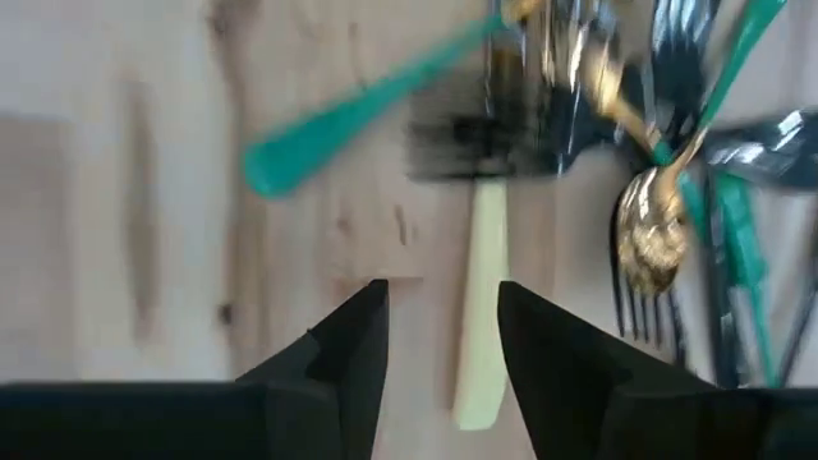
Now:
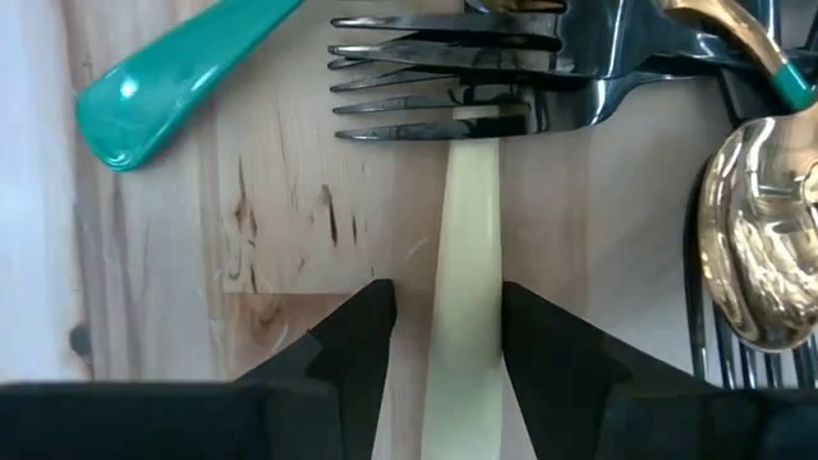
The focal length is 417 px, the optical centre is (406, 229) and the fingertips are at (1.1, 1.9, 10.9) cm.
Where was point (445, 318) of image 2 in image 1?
[473, 297]
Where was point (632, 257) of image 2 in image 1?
[579, 251]
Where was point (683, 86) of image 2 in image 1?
[608, 155]
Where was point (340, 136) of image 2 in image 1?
[407, 173]
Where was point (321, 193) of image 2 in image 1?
[395, 211]
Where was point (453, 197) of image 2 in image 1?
[478, 217]
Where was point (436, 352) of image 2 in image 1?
[468, 318]
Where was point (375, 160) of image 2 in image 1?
[429, 189]
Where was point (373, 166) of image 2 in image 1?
[428, 193]
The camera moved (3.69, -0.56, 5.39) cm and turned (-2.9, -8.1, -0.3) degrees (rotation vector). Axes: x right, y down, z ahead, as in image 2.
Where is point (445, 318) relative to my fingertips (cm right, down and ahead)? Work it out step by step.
In image 1: (473, 297)
Lens distortion: small
Without the rotation = (473, 297) rotated by (2.9, 8.1, 0.3) degrees = (534, 278)
Disparity in x = 534 - 445 = 89 px
Pixels from centre = 534 - 406 = 128 px
Depth = (focal length * move right - pixels from centre * move ahead) / disparity = (417 * 3.69 - 128 * 5.39) / 89 = (1538.73 - 689.92) / 89 = 848.81 / 89 = 9.5 cm
Right of the camera = (x - centre x) * depth / focal length = (445 - 406) * 9.5 / 417 = 0.9 cm
Down from the camera = (y - centre y) * depth / focal length = (318 - 229) * 9.5 / 417 = 2.0 cm
Offset = (right, down, depth) - fingertips = (0.9, 2.0, 9.5) - (1.1, 1.9, 10.9) = (-0.2, 0.1, -1.4) cm
Between the fingers? yes
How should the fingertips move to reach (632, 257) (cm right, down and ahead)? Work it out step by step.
In image 1: (579, 251)
Lens distortion: small
Without the rotation = (579, 251) rotated by (2.9, 8.1, 0.3) degrees = (653, 232)
Disparity in y = 232 - 257 = -25 px
Pixels from centre = 232 - 229 = 3 px
Depth = (focal length * move down - pixels from centre * move ahead) / disparity = (417 * (-0.56) - 3 * 5.39) / (-25) = (-233.52 - 16.17) / (-25) = -249.69 / (-25) = 10.0 cm
Right of the camera = (x - centre x) * depth / focal length = (632 - 406) * 10.0 / 417 = 5.4 cm
Down from the camera = (y - centre y) * depth / focal length = (257 - 229) * 10.0 / 417 = 0.7 cm
Offset = (right, down, depth) - fingertips = (5.4, 0.7, 10.0) - (1.1, 1.9, 10.9) = (4.3, -1.2, -0.9) cm
Between the fingers? maybe
